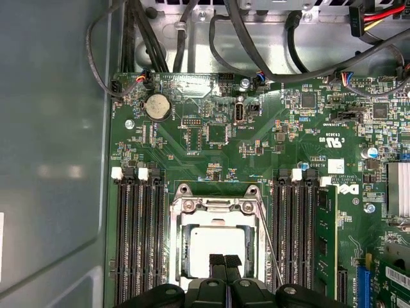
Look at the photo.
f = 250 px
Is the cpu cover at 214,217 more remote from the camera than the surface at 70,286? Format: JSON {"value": true}
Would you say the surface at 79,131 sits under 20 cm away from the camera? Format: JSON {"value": true}
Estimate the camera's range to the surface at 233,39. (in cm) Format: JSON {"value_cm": 22.5}
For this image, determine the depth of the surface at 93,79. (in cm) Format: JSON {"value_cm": 18.5}
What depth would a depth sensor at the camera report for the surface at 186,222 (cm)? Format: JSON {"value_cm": 19.8}
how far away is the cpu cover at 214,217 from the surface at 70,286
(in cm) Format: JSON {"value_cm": 10.7}
